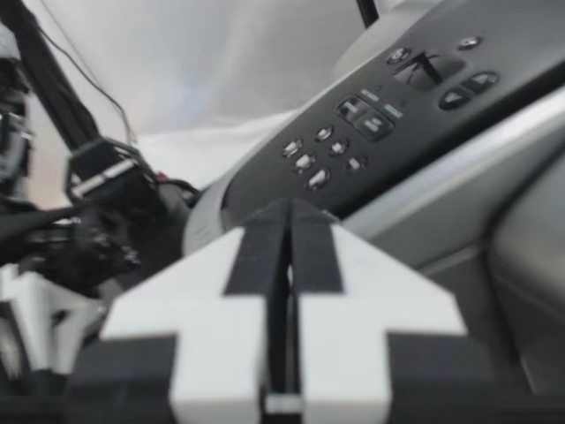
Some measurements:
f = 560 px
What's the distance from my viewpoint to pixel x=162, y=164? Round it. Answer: 94 centimeters.
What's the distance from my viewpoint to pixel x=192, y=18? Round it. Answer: 86 centimeters.
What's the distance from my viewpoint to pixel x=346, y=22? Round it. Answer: 82 centimeters.
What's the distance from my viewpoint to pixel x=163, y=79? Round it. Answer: 94 centimeters.
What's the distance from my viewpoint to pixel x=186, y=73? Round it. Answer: 93 centimeters.
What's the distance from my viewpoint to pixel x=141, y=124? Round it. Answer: 101 centimeters.
